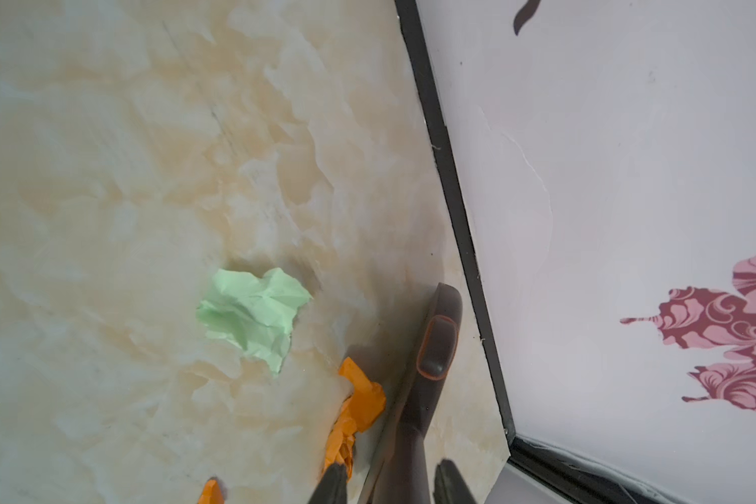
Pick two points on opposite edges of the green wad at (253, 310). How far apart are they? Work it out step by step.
Physical size ~ 4.5 cm
Edges: (210, 289), (292, 329)
Apparent size = sqrt((292 - 210)**2 + (329 - 289)**2) = 91 px
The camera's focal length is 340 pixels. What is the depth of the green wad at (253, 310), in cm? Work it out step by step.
Distance from the camera = focal length * physical size / apparent size = 340 * 4.5 / 91 = 16.8 cm
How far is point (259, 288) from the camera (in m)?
0.169
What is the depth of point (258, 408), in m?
0.185
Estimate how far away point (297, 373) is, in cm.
19.7
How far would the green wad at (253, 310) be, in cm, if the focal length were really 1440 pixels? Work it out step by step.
Distance from the camera = focal length * physical size / apparent size = 1440 * 4.5 / 91 = 71.2 cm
